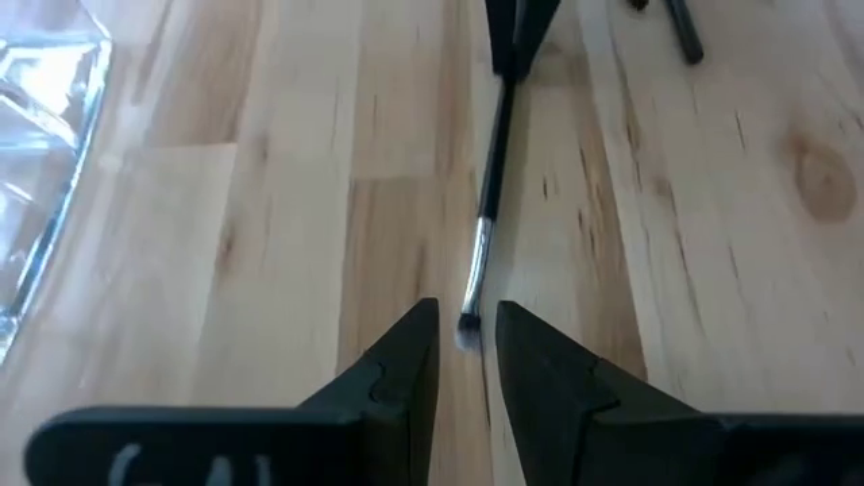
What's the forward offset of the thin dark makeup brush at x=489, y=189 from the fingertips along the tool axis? 4.5 centimetres.
